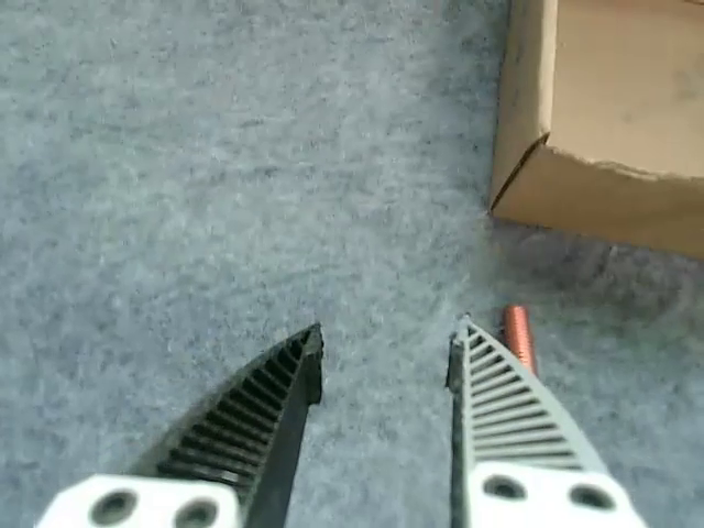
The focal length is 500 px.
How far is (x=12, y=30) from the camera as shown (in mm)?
234

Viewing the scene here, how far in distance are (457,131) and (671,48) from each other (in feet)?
0.405

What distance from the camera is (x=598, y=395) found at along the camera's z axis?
17.4 centimetres

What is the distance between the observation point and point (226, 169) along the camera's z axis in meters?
0.207

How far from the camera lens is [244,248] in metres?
0.192

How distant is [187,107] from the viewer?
0.219 m

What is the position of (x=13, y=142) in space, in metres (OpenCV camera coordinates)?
(-0.142, -0.051, 0.207)

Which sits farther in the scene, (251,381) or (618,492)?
(251,381)

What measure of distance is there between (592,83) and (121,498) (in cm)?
24.6

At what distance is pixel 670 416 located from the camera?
0.172 m

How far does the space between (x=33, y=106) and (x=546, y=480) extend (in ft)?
0.791

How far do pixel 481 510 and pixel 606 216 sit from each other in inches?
5.70

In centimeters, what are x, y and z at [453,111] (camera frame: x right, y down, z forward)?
(4.6, -6.9, 22.5)

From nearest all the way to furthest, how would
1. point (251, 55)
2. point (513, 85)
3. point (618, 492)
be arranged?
point (618, 492)
point (513, 85)
point (251, 55)

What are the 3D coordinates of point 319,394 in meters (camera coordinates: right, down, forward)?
(-0.008, 0.033, 0.124)

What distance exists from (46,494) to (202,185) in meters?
0.119

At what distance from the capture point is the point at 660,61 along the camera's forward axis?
241 millimetres

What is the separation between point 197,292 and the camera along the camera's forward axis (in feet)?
0.602

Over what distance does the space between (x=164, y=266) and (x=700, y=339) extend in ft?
0.662

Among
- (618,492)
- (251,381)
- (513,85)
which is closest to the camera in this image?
(618,492)

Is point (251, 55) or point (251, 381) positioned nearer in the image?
point (251, 381)

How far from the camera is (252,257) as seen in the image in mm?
190

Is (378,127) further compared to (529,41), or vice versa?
(378,127)
